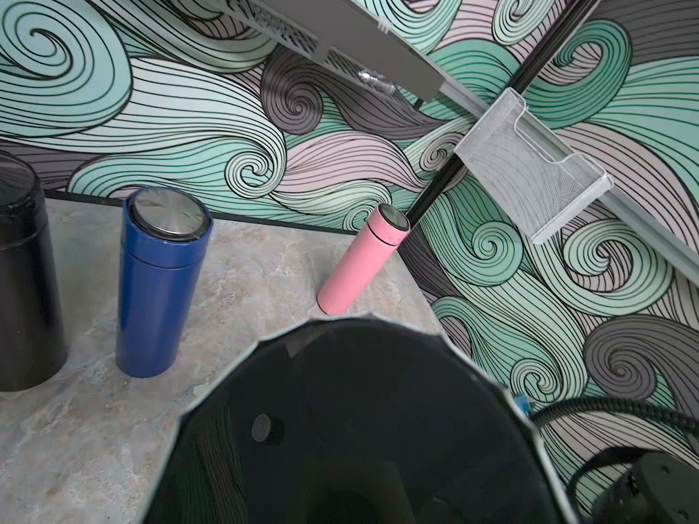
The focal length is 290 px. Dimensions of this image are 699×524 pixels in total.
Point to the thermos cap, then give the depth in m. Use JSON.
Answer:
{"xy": [392, 218], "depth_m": 0.448}

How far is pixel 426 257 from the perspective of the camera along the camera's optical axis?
33.66 inches

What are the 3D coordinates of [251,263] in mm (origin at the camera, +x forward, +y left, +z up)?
(551, 183, -2)

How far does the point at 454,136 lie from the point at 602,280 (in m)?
0.436

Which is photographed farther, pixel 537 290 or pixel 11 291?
pixel 537 290

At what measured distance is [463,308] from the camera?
77.2 centimetres

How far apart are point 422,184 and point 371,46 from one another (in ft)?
1.675

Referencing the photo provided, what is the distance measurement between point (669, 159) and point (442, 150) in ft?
1.366

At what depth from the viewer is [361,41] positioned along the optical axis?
1.122 feet

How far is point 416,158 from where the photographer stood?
75.0 cm

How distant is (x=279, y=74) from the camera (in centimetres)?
48.6

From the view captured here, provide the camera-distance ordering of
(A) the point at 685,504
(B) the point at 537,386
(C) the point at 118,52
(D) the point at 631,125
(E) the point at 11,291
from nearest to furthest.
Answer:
(A) the point at 685,504 → (E) the point at 11,291 → (C) the point at 118,52 → (D) the point at 631,125 → (B) the point at 537,386

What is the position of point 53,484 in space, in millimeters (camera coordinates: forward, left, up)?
(264, 270, -190)

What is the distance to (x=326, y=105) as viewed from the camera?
55.6 centimetres

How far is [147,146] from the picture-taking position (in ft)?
1.580

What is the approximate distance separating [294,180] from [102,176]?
33.0cm

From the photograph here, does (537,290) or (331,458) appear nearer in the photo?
(331,458)

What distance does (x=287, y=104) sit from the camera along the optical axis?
20.79 inches
